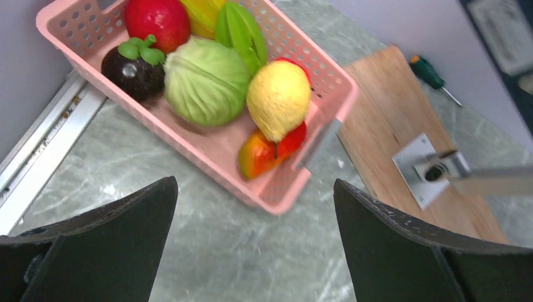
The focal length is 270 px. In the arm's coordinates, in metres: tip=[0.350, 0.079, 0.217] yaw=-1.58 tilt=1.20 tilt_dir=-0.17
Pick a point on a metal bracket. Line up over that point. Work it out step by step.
Metal bracket: at (410, 160)
Going straight down, the gripper lands at: (198, 210)
Error right in the image ≈ 0.341 m
Error up in the image ≈ 0.093 m
Image right, in the arm's axes = (cos(yaw), sin(yaw)) = (cos(-1.58), sin(-1.58)) = (-0.009, -1.000)
Image up, in the arm's axes = (-sin(yaw), cos(yaw)) = (1.000, -0.009)
Move = error right × image right + error up × image up = 0.341 × (-0.009, -1.000) + 0.093 × (1.000, -0.009) = (0.090, -0.342) m
New position = tip + move = (0.350, 0.079) + (0.090, -0.342) = (0.440, -0.263) m
Distance to move = √(0.090² + (-0.342)²) = 0.354 m
Lined up before moving (within 0.02 m)? 0.354 ≥ 0.02, so no
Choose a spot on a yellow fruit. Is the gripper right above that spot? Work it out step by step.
Yellow fruit: at (278, 97)
Going straight down, the gripper lands at: (198, 210)
Error right in the image ≈ 0.057 m
Error up in the image ≈ 0.110 m
Image right, in the arm's axes = (cos(yaw), sin(yaw)) = (cos(-1.58), sin(-1.58)) = (-0.009, -1.000)
Image up, in the arm's axes = (-sin(yaw), cos(yaw)) = (1.000, -0.009)
Move = error right × image right + error up × image up = 0.057 × (-0.009, -1.000) + 0.110 × (1.000, -0.009) = (0.109, -0.058) m
New position = tip + move = (0.350, 0.079) + (0.109, -0.058) = (0.459, 0.021) m
Distance to move = √(0.109² + (-0.058)²) = 0.123 m
Lined up (within 0.02 m)? 0.123 ≥ 0.02, so no
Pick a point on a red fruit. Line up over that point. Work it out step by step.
Red fruit: at (156, 17)
Going straight down, the gripper lands at: (198, 210)
Error right in the image ≈ -0.072 m
Error up in the image ≈ 0.196 m
Image right, in the arm's axes = (cos(yaw), sin(yaw)) = (cos(-1.58), sin(-1.58)) = (-0.009, -1.000)
Image up, in the arm's axes = (-sin(yaw), cos(yaw)) = (1.000, -0.009)
Move = error right × image right + error up × image up = -0.072 × (-0.009, -1.000) + 0.196 × (1.000, -0.009) = (0.197, 0.070) m
New position = tip + move = (0.350, 0.079) + (0.197, 0.070) = (0.547, 0.149) m
Distance to move = √(0.197² + 0.070²) = 0.209 m
Lined up before moving (within 0.02 m)? 0.209 ≥ 0.02, so no
